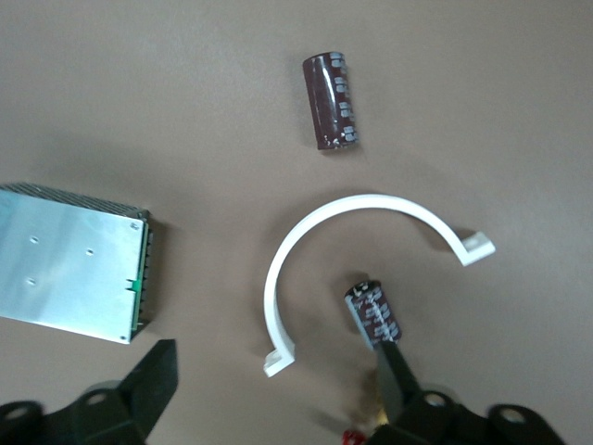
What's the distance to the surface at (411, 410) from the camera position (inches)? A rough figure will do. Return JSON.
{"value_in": 4}

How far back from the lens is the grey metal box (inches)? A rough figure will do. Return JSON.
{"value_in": 10}

